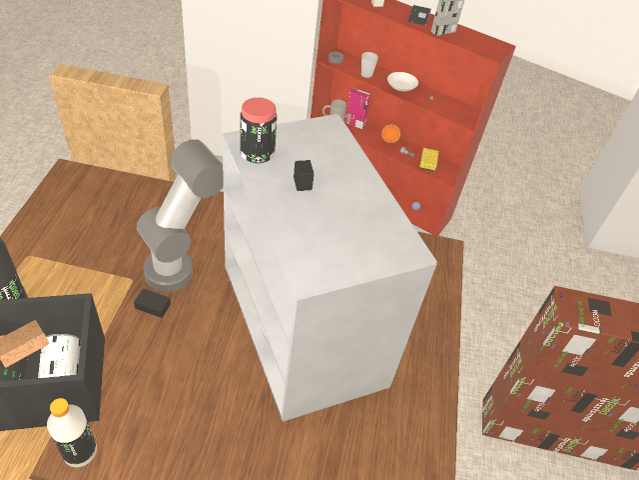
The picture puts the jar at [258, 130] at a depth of 1.10m.
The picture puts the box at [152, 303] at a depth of 1.40m.
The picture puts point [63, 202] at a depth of 1.63m.
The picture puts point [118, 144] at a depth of 2.52m.
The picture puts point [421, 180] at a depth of 2.88m.
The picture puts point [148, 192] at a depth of 1.68m.
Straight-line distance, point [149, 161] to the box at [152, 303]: 1.30m.
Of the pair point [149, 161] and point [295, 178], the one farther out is point [149, 161].
